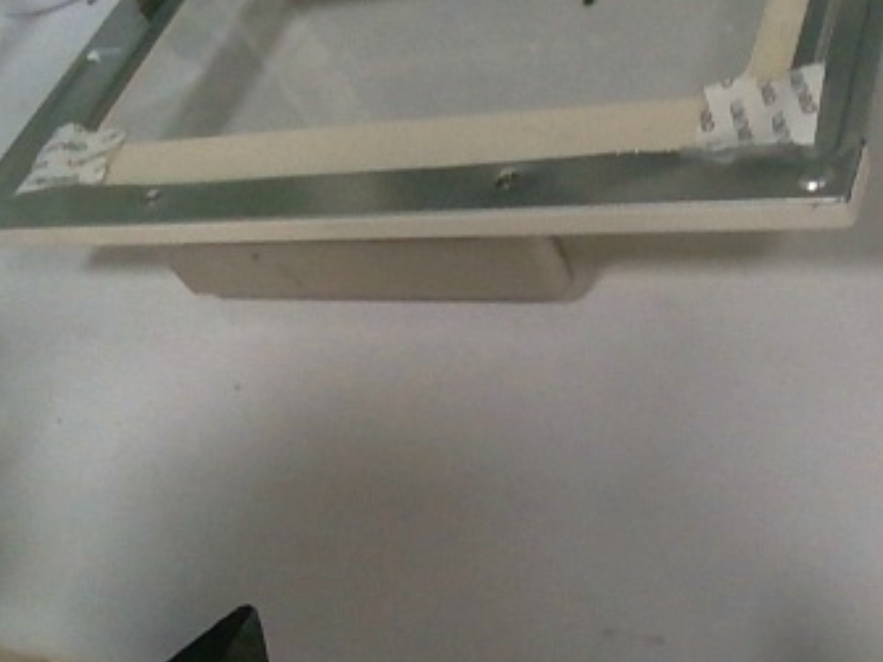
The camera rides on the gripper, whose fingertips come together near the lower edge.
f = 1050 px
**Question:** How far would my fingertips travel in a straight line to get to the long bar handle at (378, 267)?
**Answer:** About 0.209 metres.

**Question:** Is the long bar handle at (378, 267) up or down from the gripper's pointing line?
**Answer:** Down.

